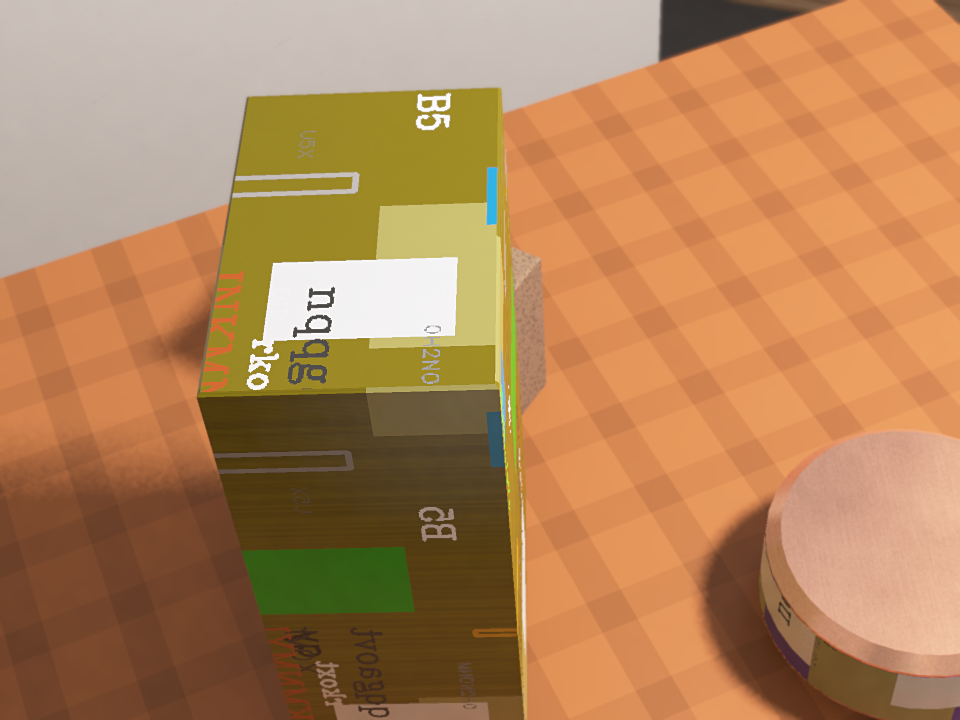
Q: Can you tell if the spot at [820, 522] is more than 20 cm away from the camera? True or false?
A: true
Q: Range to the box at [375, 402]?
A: 34.3 cm
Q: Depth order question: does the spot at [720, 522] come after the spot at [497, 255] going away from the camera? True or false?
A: true
